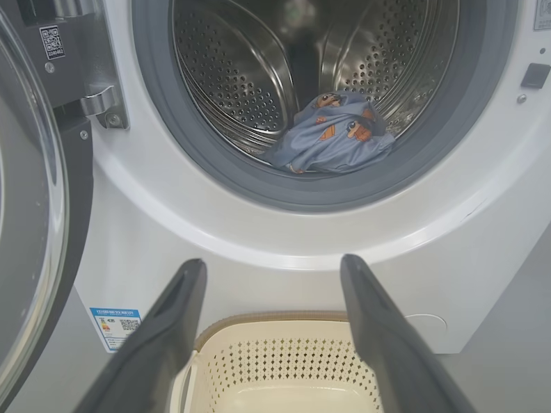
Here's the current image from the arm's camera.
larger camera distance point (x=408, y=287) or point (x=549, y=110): Point (x=408, y=287)
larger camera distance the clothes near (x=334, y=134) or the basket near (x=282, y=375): The basket
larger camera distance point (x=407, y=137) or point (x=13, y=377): Point (x=407, y=137)
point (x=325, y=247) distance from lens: 416 mm
